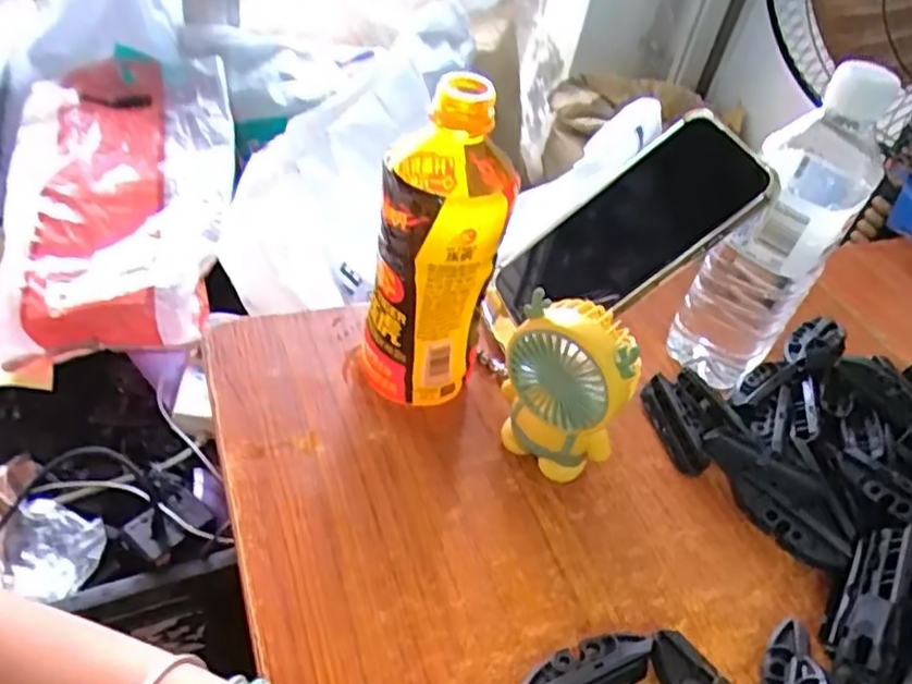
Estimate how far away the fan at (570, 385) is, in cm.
39.2
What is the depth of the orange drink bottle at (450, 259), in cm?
40.0
